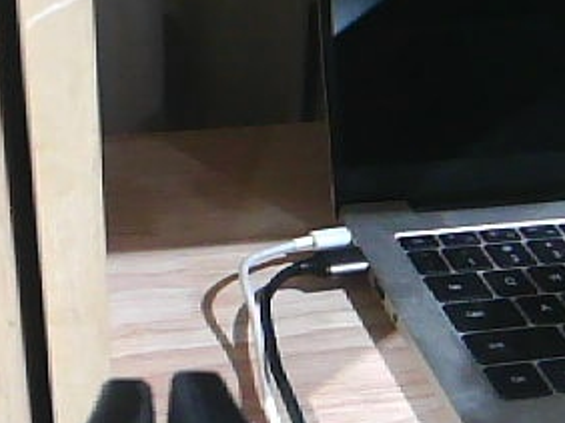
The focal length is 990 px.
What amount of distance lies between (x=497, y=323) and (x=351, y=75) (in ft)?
0.44

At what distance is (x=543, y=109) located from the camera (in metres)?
0.48

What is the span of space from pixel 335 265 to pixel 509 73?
13.0 cm

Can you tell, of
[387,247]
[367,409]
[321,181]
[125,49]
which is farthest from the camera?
[125,49]

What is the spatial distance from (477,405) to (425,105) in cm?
16.6

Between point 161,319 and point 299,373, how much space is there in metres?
0.06

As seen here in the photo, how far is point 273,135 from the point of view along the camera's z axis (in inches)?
22.58

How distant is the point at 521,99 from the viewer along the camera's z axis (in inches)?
18.81

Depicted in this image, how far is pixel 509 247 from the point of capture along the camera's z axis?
0.44 m

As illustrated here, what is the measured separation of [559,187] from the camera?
1.603 ft

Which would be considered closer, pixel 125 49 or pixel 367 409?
pixel 367 409

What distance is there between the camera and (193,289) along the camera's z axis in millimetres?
423

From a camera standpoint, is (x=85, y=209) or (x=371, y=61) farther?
(x=371, y=61)

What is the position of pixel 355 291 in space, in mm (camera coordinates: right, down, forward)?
(31, 34, 428)

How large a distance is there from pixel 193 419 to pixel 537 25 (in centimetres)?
40.8

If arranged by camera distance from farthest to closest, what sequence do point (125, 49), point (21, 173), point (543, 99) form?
point (125, 49) > point (543, 99) > point (21, 173)

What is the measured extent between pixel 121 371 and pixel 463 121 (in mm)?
204

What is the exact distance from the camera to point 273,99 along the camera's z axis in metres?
0.65

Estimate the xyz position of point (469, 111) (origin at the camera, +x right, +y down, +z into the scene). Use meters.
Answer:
(0.086, -0.046, 0.472)

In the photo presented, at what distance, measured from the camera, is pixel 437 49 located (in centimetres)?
46.5

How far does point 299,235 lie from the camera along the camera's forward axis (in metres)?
0.47

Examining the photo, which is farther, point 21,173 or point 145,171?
point 145,171

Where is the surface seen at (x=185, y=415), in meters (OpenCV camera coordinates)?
(-0.010, 0.021, 0.103)
